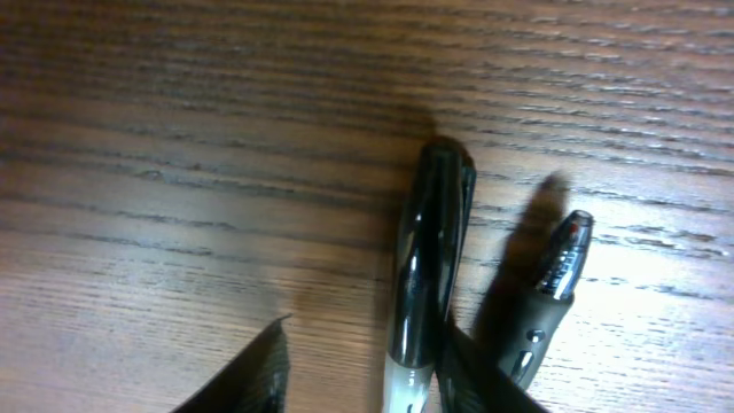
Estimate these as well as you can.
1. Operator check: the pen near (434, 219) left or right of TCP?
Right.
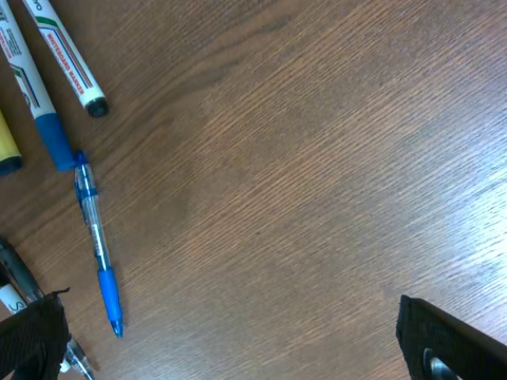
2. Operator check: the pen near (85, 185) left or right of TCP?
Left.
